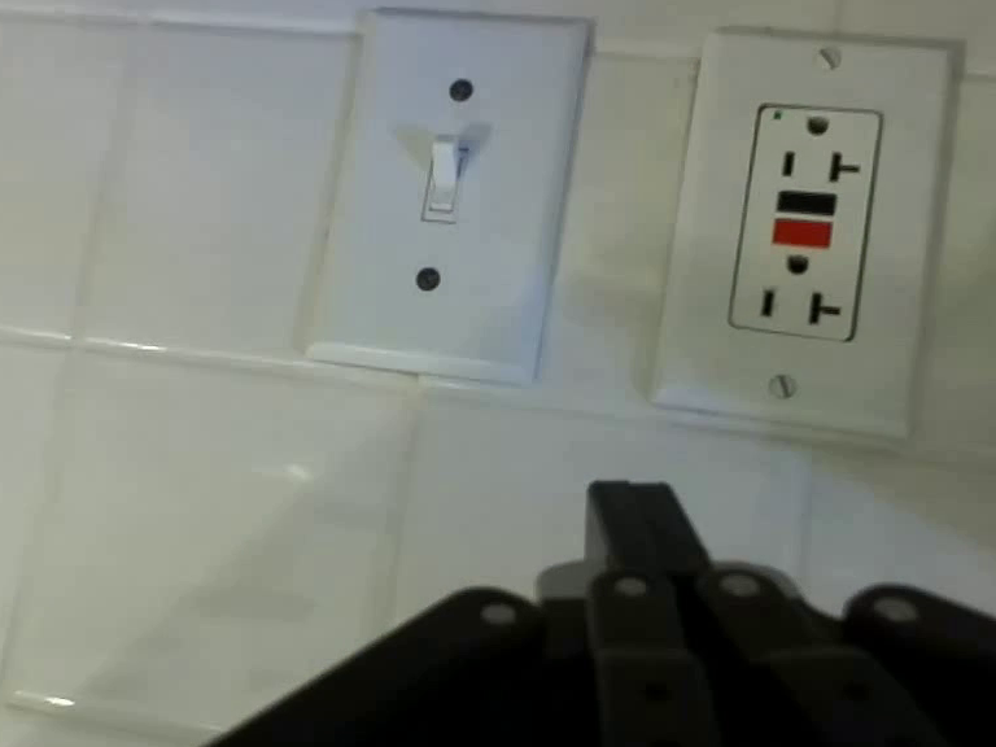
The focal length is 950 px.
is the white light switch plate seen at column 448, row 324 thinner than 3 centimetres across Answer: No.
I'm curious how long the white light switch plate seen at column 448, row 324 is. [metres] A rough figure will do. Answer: Around 0.11 metres long.
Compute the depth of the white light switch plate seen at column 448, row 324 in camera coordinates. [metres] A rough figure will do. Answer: The white light switch plate seen at column 448, row 324 sits about 0.28 metres away.
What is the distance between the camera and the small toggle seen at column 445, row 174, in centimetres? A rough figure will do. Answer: Close to 28 centimetres.
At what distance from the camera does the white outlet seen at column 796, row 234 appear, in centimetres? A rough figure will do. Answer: It's 27 centimetres away.
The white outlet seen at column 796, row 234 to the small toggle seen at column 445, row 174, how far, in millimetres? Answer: My estimate is 102 millimetres.
